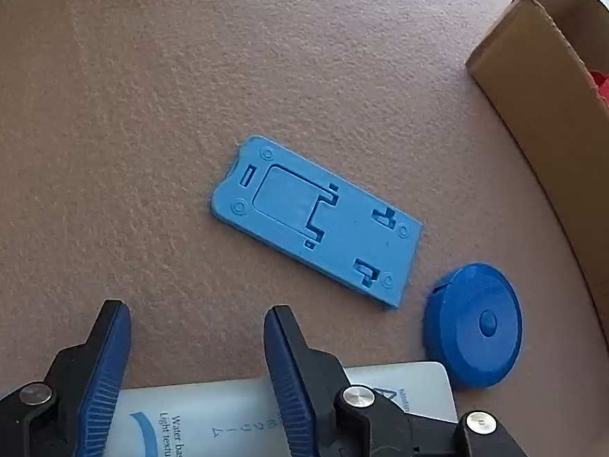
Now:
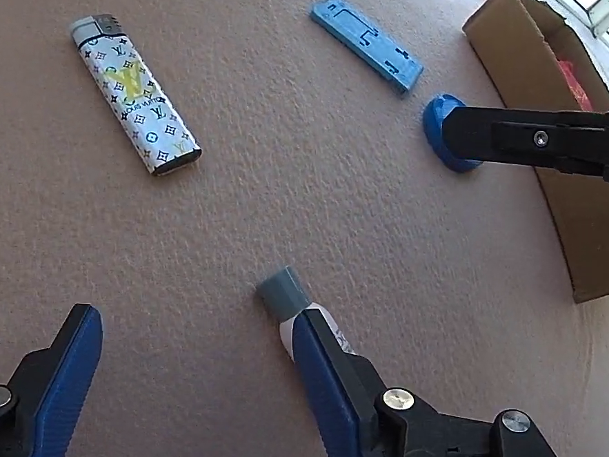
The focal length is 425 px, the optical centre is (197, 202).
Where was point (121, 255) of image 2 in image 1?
out of view
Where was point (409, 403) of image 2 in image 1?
on the gripper
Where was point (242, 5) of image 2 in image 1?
[85, 256]
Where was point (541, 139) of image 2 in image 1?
moved
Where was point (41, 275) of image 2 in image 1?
out of view
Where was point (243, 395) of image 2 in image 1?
out of view
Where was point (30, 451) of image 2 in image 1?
on the gripper
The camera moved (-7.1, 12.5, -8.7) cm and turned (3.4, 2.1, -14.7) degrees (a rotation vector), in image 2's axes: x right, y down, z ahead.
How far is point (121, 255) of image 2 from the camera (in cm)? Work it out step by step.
In image 1: out of view, so can't triangulate
Estimated depth ≈ 14.7 cm
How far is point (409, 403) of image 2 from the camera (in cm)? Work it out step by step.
In image 1: it moves with the camera, so can't triangulate
Estimated depth ≈ 7.0 cm
